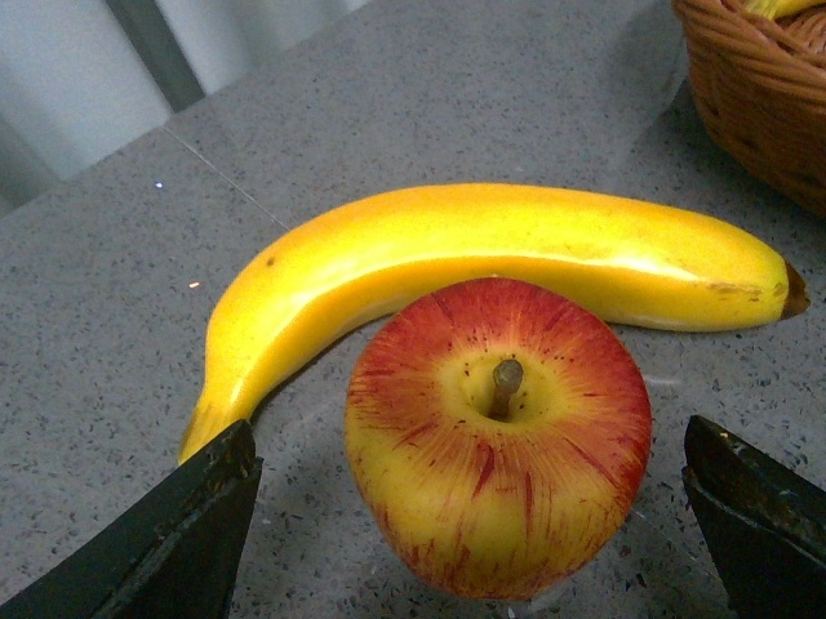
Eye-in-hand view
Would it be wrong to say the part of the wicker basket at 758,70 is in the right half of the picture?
no

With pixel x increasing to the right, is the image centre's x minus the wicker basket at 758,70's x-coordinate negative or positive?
negative

